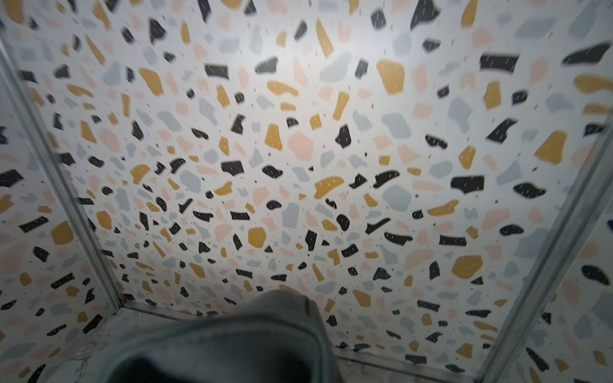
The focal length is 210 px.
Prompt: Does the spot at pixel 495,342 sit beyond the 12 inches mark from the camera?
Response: yes

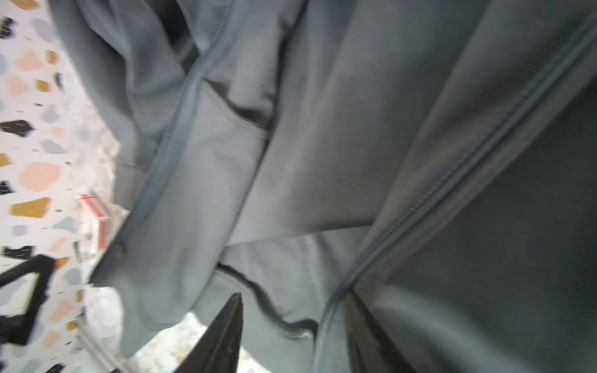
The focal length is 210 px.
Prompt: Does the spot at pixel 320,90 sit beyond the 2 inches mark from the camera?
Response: yes

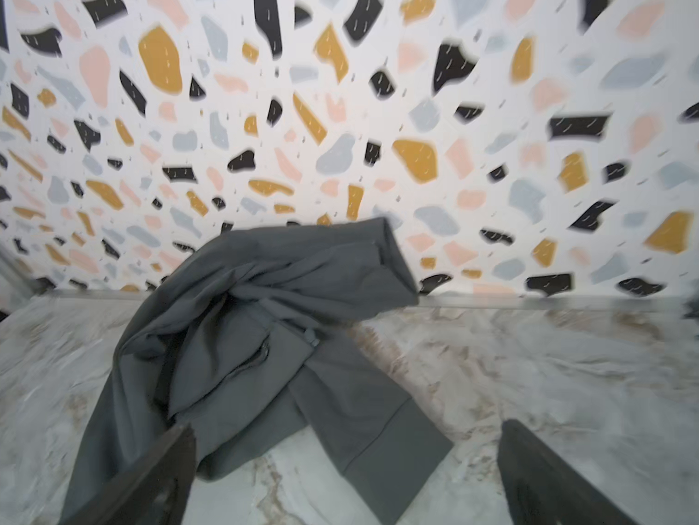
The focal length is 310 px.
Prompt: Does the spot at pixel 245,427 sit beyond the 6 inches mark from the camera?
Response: yes

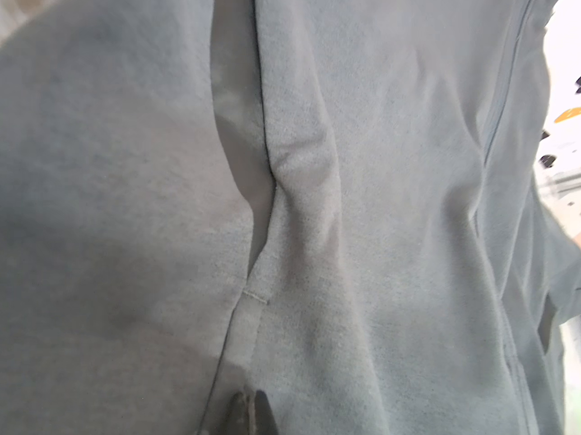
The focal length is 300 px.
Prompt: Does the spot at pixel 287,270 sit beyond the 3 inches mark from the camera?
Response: yes

